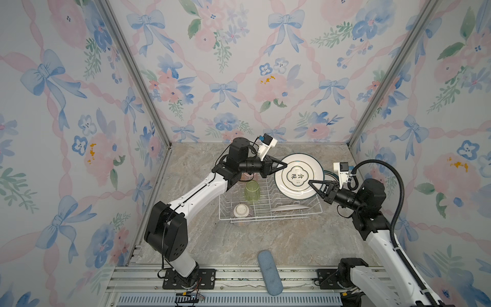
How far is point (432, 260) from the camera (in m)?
0.71
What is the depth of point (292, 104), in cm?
105.7
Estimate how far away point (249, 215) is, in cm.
86.0
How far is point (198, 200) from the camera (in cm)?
50.5
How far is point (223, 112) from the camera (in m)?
1.09
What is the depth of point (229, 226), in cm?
89.4
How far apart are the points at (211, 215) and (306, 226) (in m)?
0.45
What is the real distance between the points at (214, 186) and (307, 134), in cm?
85.9
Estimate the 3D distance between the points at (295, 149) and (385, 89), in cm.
53.5
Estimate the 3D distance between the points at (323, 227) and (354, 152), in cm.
61.9
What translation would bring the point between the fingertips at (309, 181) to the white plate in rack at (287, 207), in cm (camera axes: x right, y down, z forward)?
-5.5, 12.4, 12.9
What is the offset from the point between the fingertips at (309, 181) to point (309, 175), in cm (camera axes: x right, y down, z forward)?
-0.3, -2.5, -0.9
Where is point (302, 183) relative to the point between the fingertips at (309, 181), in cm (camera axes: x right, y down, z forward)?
-2.4, 0.9, 0.9
